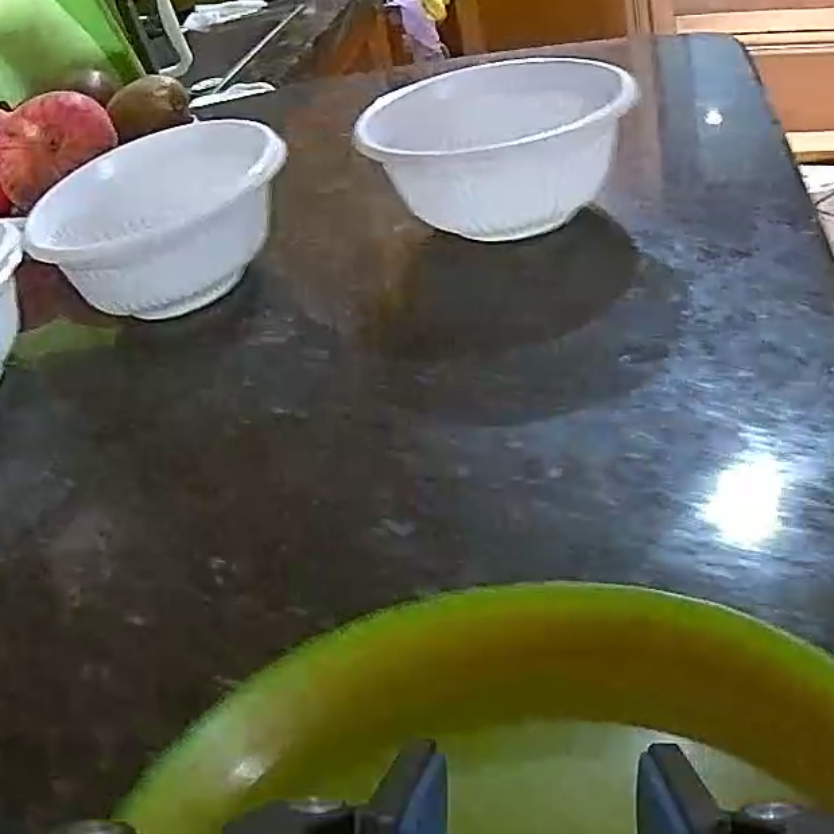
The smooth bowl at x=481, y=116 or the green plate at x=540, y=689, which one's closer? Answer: The green plate
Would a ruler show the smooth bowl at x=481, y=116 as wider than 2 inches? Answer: Yes
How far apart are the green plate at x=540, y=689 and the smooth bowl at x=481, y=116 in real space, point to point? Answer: ~349 millimetres
